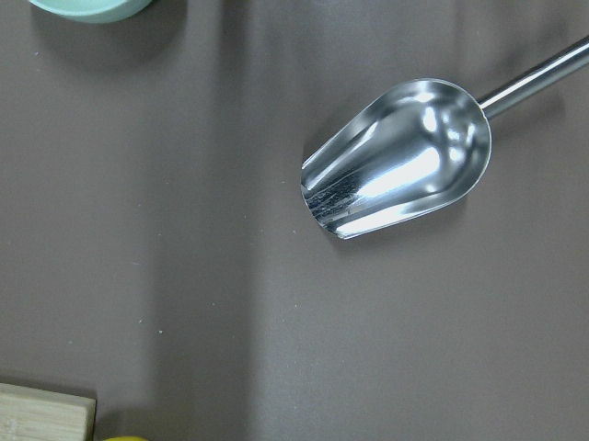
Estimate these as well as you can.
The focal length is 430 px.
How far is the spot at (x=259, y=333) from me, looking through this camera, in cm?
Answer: About 36.4 centimetres from the camera.
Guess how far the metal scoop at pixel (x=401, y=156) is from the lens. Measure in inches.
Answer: The metal scoop at pixel (x=401, y=156) sits about 13.2 inches away.
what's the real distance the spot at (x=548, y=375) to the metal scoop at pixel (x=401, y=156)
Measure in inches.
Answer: Straight line: 8.8 inches.
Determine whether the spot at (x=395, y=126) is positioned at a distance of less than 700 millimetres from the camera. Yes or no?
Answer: yes
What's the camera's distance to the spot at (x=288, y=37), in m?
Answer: Roughly 0.359 metres from the viewpoint.
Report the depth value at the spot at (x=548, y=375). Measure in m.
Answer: Maybe 0.358 metres.
